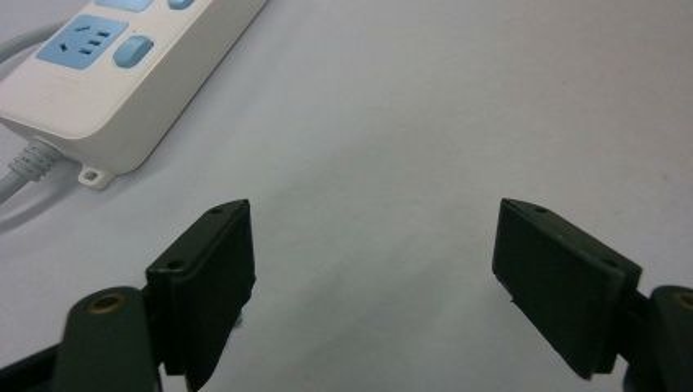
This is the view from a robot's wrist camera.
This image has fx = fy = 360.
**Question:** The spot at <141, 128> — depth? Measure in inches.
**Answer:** 6.2 inches

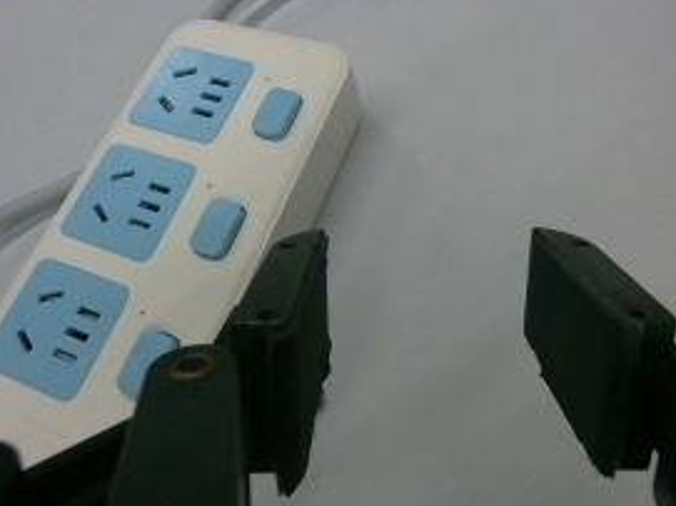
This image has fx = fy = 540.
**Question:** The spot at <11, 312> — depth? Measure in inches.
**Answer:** 6.6 inches

